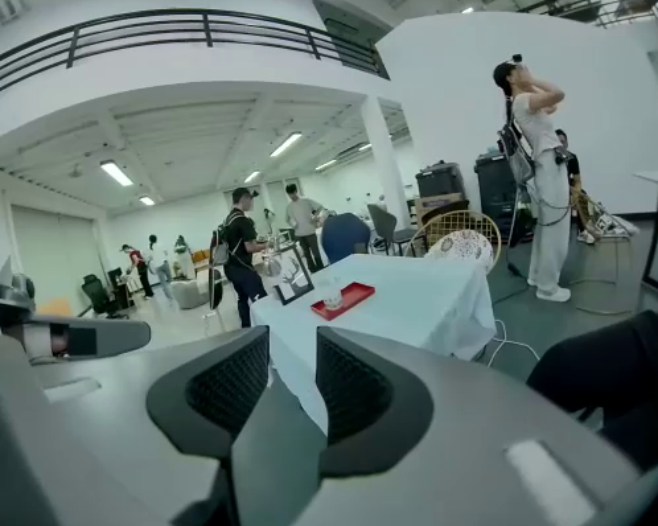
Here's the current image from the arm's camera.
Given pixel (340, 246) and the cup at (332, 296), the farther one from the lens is pixel (340, 246).
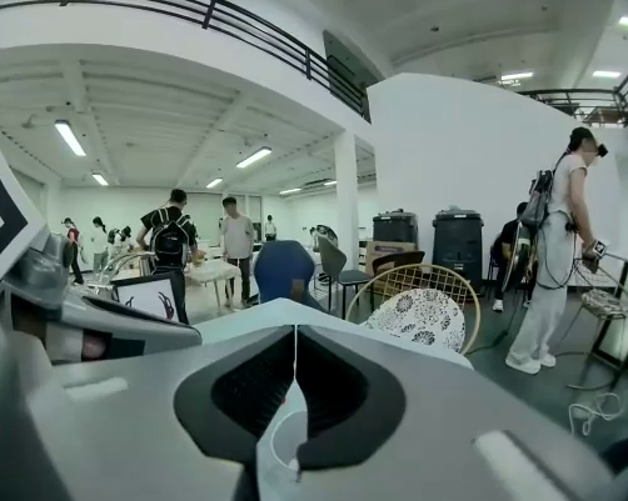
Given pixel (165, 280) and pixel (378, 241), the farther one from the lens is pixel (378, 241).
